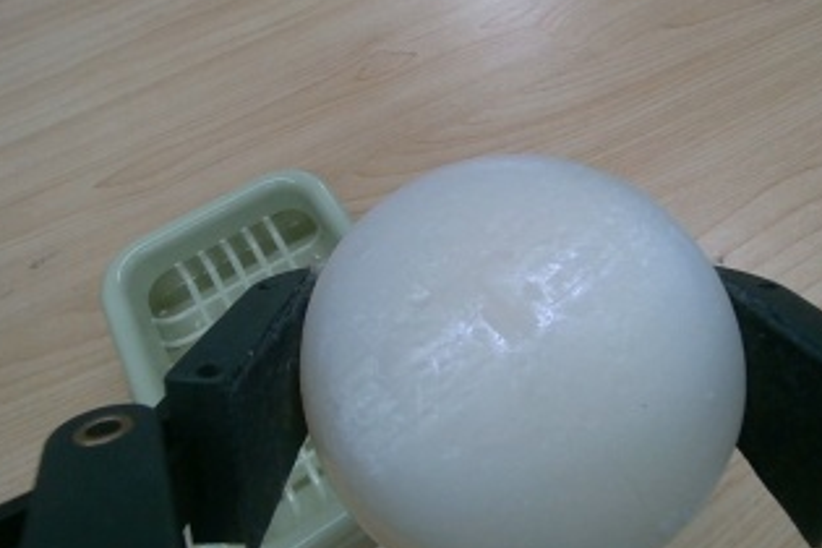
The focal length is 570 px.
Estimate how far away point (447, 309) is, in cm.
7.3
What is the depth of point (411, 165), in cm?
24.7
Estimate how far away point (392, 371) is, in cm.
7.1
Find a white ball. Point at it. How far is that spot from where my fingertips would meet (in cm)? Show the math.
Where the fingertips would meet: pixel (500, 309), depth ≈ 11.4 cm
White ball: pixel (523, 353), depth ≈ 6.9 cm
Ahead = object depth − fingertip depth = 6.9 − 11.4 = -4.5 cm
Right of the fingertips ≈ -0.1 cm
Down from the fingertips ≈ 0.3 cm
Total distance = √(ahead² + right² + down²) = √((-4.5)² + (-0.1)² + 0.3²) = 4.5 cm
